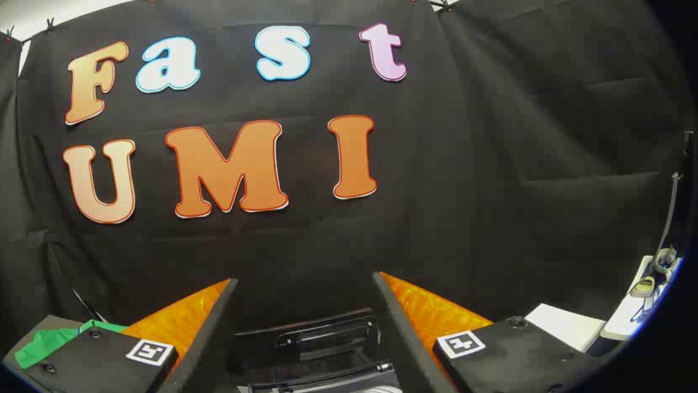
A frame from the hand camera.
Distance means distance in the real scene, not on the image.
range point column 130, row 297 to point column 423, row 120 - 57in
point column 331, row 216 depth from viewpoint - 38in
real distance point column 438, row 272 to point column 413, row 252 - 7in
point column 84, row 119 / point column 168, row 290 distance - 32in
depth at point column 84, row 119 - 23in
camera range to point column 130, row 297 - 30in
